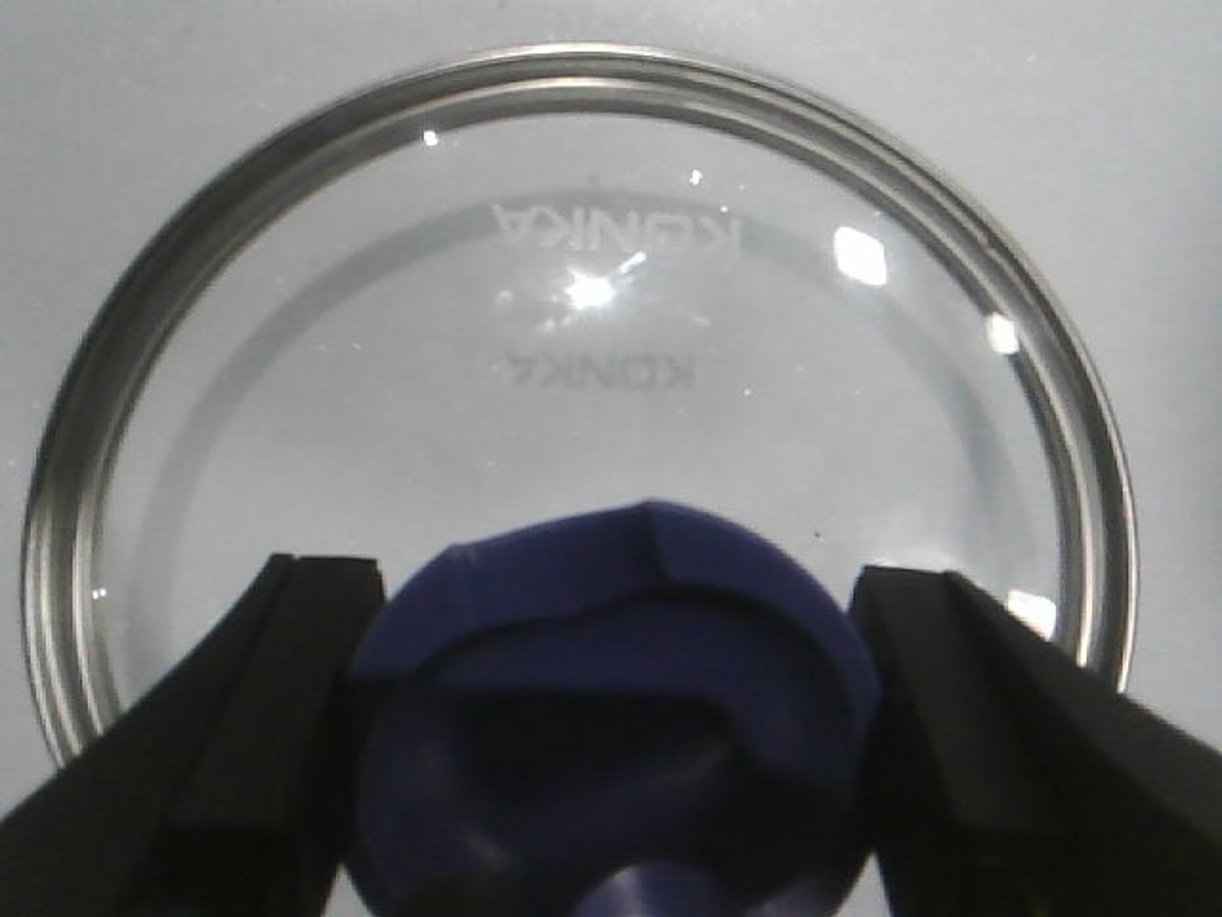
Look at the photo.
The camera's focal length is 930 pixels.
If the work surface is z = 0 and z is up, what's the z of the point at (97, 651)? 19 millimetres.
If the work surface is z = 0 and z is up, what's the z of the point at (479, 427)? 0 millimetres.
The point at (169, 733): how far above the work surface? 96 millimetres.
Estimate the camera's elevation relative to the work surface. 171 millimetres.
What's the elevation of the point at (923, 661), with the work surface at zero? 81 millimetres.
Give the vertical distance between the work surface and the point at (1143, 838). 105 millimetres.
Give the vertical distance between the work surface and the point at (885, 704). 82 millimetres.
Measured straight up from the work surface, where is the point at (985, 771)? 94 millimetres.
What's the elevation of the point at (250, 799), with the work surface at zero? 100 millimetres.
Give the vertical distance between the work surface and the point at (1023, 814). 98 millimetres.
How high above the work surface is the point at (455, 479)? 0 millimetres.
